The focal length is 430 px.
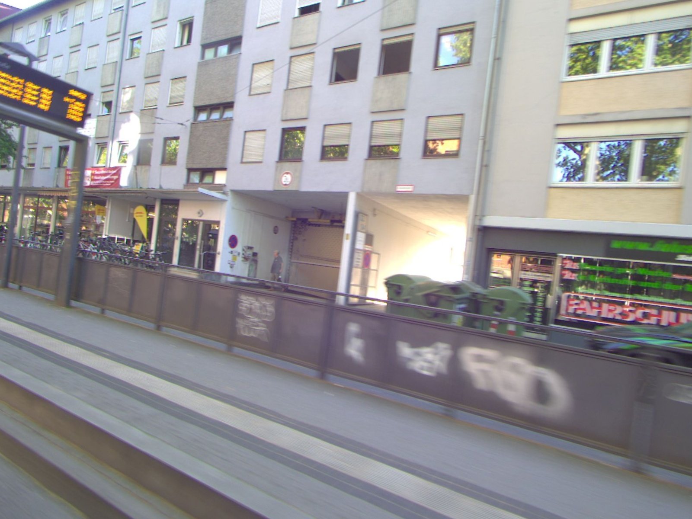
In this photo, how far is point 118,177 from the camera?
19.9 meters

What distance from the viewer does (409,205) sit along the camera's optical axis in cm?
1624

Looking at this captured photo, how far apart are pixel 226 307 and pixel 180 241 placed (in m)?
15.5

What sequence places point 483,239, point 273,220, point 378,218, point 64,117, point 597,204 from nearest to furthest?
point 64,117 < point 597,204 < point 483,239 < point 378,218 < point 273,220

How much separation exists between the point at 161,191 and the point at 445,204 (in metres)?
11.7

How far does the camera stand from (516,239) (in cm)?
1235

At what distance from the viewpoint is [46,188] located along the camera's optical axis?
75.0ft

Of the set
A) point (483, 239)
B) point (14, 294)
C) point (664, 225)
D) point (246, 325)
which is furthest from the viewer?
point (483, 239)

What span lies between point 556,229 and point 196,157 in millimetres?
14997

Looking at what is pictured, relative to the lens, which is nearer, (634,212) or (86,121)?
(86,121)

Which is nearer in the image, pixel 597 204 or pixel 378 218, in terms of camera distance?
pixel 597 204

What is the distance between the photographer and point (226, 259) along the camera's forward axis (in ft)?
60.4

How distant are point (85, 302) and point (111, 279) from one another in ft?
2.45

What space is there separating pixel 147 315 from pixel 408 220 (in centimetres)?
1470

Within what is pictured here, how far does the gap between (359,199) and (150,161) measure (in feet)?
43.5

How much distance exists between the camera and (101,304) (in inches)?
267

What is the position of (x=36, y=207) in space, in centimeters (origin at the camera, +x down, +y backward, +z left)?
(-316, -2660, 1964)

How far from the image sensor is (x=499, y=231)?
12574 millimetres

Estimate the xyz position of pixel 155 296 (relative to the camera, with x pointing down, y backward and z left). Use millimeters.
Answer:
(515, -6147, 2788)

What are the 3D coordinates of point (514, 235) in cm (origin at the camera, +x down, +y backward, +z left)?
(-67, -1237, -480)

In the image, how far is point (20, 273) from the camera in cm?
817

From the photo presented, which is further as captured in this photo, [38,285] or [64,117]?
[38,285]

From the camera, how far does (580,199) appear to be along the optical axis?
11564mm
